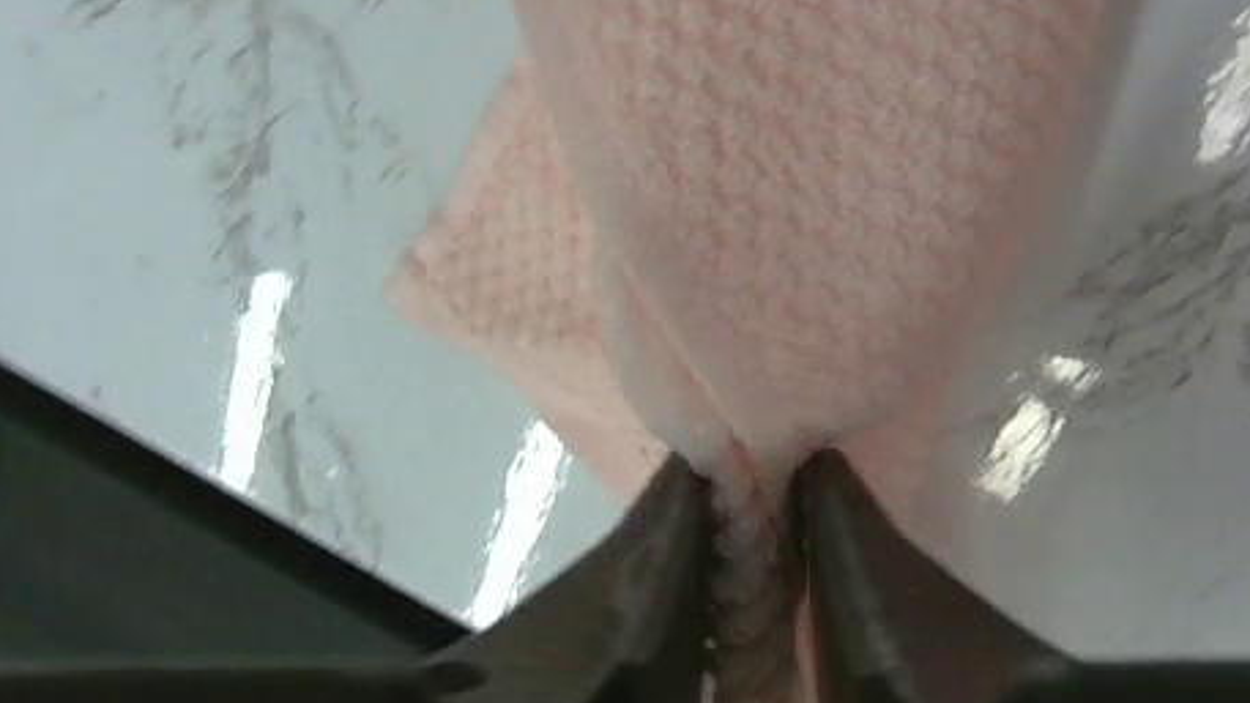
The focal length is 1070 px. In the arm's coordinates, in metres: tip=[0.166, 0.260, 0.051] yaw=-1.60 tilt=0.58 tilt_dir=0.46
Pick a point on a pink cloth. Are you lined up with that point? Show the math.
Pink cloth: at (832, 20)
Going straight down, the gripper lands at: (757, 472)
Error right in the image ≈ 0.006 m
Error up in the image ≈ 0.059 m
Image right, in the arm's axes = (cos(yaw), sin(yaw)) = (cos(-1.60), sin(-1.60)) = (-0.029, -1.000)
Image up, in the arm's axes = (-sin(yaw), cos(yaw)) = (1.000, -0.029)
Move = error right × image right + error up × image up = 0.006 × (-0.029, -1.000) + 0.059 × (1.000, -0.029) = (0.059, -0.008) m
Goal = tip + move = (0.166, 0.260) + (0.059, -0.008) = (0.225, 0.252) m
Distance to move = √(0.059² + (-0.008)²) = 0.060 m
Lined up (within 0.02 m)? 0.060 ≥ 0.02, so no
